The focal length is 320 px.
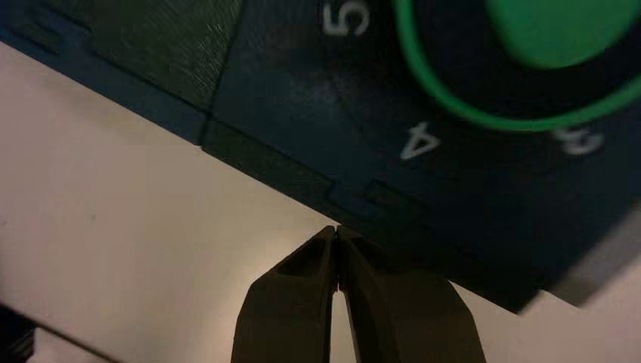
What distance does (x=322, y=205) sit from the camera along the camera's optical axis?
0.294 feet

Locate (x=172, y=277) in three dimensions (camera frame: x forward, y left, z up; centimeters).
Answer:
(23.4, 10.4, -6.9)

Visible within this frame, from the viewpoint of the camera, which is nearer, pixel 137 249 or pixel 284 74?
pixel 284 74

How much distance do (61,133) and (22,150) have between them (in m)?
0.040

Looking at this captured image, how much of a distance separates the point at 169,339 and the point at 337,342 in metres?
0.141

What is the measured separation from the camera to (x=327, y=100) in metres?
0.079

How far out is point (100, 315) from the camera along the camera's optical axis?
0.880 feet

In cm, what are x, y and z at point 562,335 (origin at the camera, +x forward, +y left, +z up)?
(18.3, -14.1, -8.7)

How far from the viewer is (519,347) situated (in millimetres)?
192

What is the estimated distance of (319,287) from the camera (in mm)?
82

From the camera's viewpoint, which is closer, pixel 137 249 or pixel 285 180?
pixel 285 180

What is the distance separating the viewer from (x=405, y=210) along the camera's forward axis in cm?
8.6

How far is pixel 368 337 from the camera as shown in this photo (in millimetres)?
99

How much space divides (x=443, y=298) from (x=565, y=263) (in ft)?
0.121

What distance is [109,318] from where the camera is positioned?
0.267 m

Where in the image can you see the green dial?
(560, 26)

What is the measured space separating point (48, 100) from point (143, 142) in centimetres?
6.8

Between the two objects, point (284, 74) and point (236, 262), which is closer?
point (284, 74)
